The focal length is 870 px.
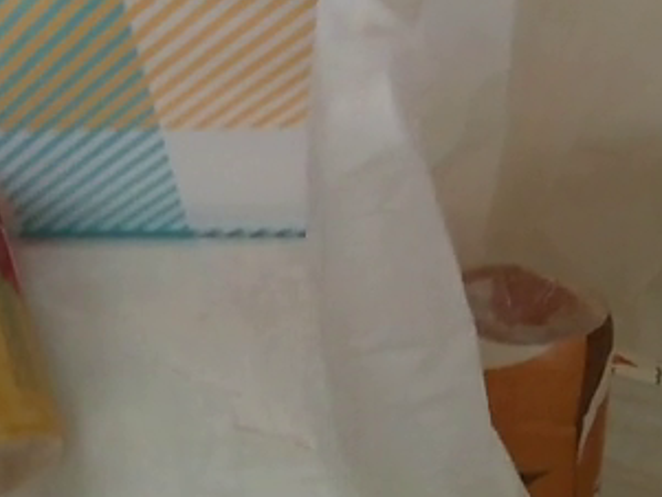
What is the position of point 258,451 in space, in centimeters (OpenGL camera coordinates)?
(-3.2, -9.0, -39.7)

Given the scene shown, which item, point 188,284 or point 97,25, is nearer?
point 97,25

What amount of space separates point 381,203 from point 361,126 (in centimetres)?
1.0

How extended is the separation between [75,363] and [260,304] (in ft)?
0.30

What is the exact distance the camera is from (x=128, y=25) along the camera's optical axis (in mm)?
322

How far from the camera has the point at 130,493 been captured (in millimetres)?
389

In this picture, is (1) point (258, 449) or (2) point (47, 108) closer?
(2) point (47, 108)

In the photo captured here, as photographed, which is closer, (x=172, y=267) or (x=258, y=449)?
(x=258, y=449)

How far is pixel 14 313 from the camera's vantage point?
1.255ft

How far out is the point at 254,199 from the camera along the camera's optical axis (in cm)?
42.9

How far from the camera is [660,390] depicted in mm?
325

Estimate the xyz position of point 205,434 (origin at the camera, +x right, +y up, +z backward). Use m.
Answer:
(-0.056, -0.083, -0.400)

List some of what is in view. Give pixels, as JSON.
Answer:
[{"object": "orange-labelled bottle", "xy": [535, 392]}]

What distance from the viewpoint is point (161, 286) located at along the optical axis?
43.4cm

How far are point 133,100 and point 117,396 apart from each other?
13.9 cm

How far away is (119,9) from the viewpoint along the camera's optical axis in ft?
1.03

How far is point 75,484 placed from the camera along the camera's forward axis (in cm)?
39.1
